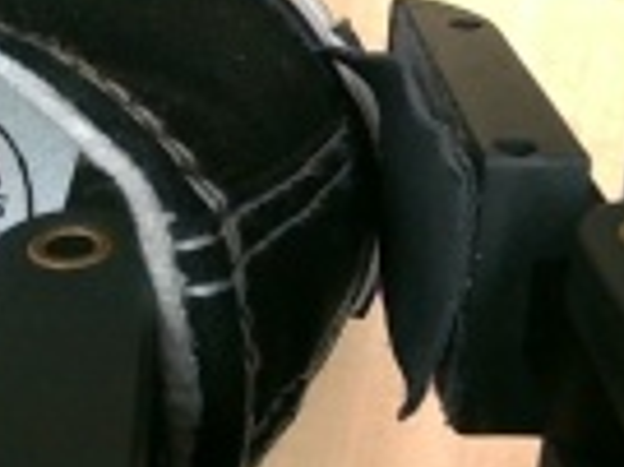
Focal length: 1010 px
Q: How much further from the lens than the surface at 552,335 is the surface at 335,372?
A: Looks like 11.2 centimetres.
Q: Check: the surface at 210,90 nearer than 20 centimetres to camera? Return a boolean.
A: true
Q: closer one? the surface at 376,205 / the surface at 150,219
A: The surface at 150,219, by the look of it.
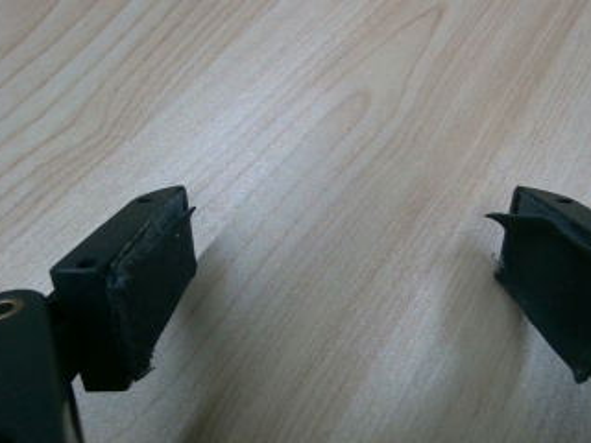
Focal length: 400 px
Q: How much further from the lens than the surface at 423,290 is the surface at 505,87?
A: Looks like 2.0 centimetres.
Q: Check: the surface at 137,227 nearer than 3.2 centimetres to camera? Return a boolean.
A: false
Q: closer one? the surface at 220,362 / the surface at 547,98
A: The surface at 220,362, by the look of it.
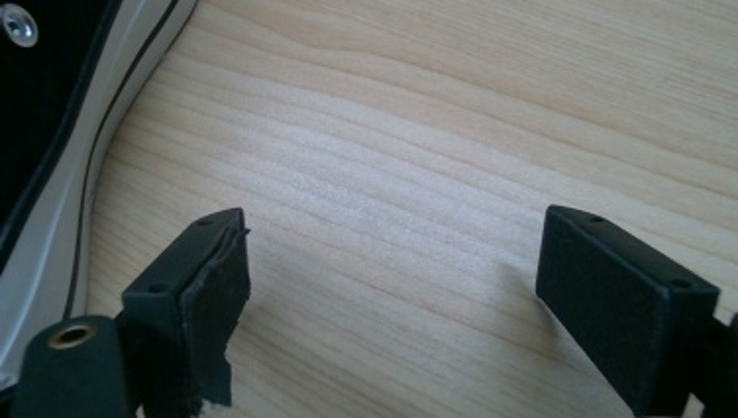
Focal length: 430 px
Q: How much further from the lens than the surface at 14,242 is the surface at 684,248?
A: Looks like 3.8 centimetres.
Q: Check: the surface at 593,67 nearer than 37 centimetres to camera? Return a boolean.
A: true
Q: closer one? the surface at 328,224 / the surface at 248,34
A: The surface at 328,224, by the look of it.
